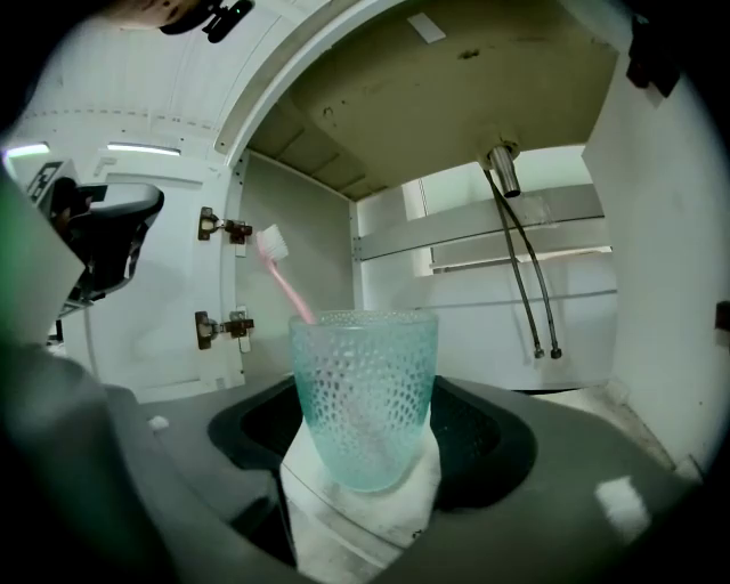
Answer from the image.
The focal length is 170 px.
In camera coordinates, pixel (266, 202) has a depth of 13 inches.
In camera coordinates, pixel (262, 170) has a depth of 13 inches.
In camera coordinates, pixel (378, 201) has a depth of 23 inches.
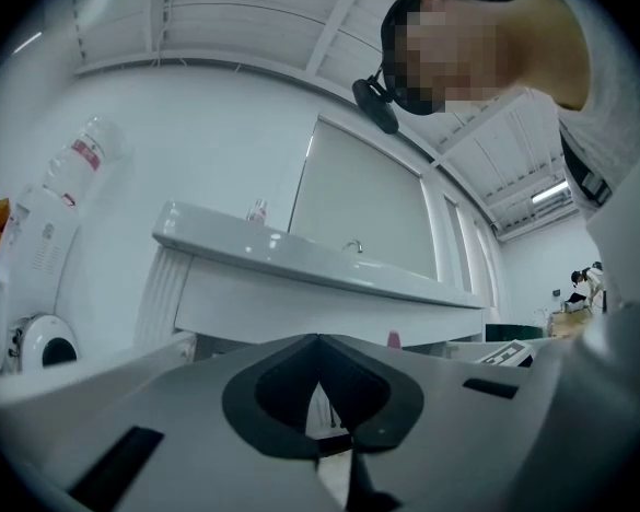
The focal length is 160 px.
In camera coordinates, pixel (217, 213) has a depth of 6 inches.
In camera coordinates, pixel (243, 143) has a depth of 29 inches.
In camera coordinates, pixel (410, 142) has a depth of 63 inches.
